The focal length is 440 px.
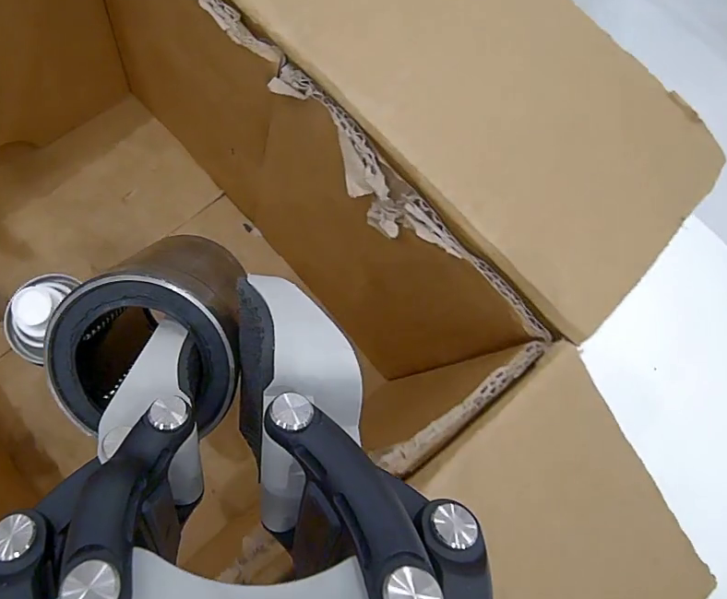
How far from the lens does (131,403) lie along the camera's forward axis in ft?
0.275

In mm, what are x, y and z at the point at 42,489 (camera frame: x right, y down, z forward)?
(-191, 116, 233)

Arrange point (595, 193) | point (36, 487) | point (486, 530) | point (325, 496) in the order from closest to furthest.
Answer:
point (325, 496) < point (486, 530) < point (595, 193) < point (36, 487)

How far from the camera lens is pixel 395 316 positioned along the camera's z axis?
23.7 cm

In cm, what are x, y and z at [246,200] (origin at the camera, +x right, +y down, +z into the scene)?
(-8.0, -6.7, 29.0)

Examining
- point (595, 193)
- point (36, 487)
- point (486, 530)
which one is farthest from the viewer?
point (36, 487)

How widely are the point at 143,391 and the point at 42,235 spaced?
256 mm

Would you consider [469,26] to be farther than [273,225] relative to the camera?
No

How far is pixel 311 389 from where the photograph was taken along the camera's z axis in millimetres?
90

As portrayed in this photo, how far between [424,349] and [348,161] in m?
0.107

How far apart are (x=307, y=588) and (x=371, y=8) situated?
19.5cm

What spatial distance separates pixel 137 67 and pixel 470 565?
32.3 centimetres

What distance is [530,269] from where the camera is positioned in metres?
0.162

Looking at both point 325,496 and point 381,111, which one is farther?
point 381,111

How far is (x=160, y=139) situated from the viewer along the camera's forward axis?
304 millimetres

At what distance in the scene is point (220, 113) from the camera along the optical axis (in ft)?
0.763

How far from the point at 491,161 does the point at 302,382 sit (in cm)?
11.9

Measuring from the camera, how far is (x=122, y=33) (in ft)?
0.812

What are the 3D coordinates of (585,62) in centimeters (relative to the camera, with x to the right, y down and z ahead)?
(9.1, -9.8, 19.3)

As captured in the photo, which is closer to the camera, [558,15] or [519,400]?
[519,400]

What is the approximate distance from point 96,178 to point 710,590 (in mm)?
391

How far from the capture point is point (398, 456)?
147 millimetres

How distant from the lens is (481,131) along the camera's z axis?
17.2 cm
